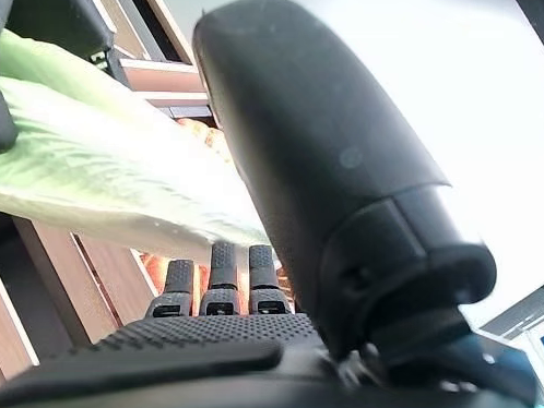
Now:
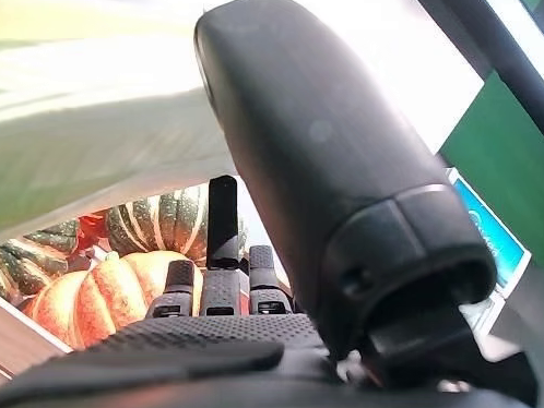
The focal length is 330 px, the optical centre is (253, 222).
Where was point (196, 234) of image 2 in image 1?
hidden
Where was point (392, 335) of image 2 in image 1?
on the gripper
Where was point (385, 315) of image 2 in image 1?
on the gripper
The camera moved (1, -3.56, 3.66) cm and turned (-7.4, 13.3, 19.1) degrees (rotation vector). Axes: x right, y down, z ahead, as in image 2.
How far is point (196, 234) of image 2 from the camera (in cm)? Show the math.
Same point in image 1: hidden, so can't triangulate
Estimated depth ≈ 46.2 cm
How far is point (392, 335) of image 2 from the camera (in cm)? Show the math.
Same point in image 1: it moves with the camera, so can't triangulate
Estimated depth ≈ 5.3 cm
